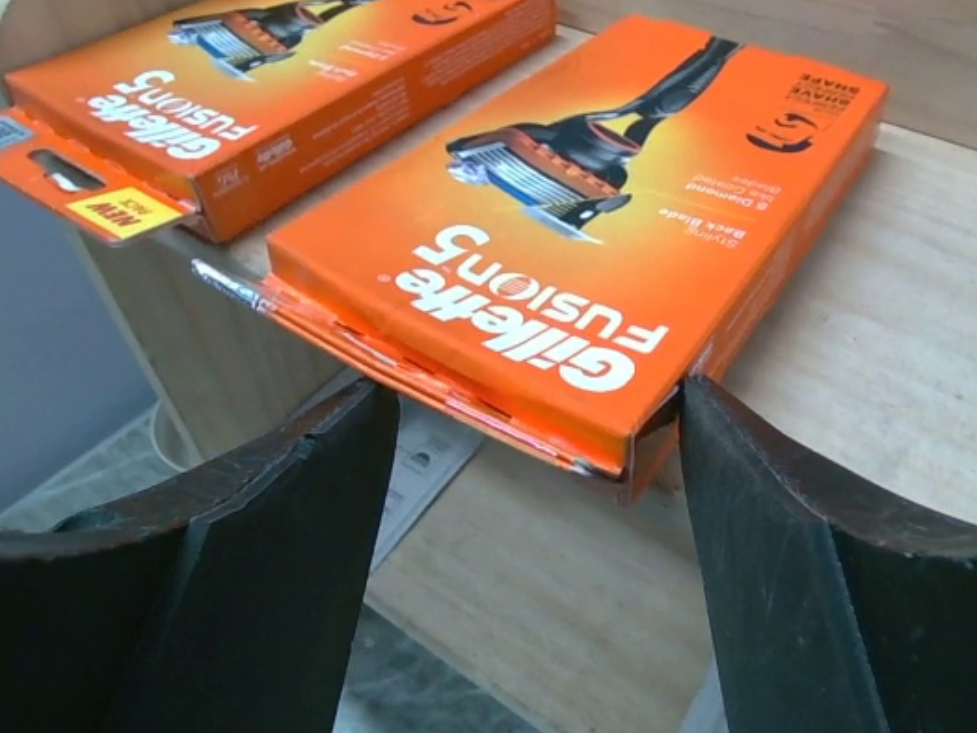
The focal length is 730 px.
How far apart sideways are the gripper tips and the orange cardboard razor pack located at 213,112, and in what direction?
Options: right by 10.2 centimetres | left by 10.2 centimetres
left by 10.2 centimetres

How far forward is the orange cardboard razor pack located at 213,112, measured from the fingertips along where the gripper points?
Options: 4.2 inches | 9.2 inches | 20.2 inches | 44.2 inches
4.2 inches

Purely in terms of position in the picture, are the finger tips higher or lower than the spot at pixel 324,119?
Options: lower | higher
lower

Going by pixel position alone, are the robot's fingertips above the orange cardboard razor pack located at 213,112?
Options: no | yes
no

